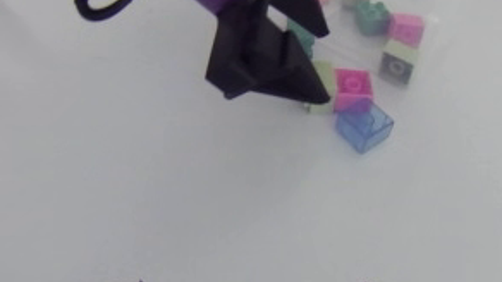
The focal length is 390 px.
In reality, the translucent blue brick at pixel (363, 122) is 35 millimetres wide.
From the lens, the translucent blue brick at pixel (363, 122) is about 282 millimetres away.
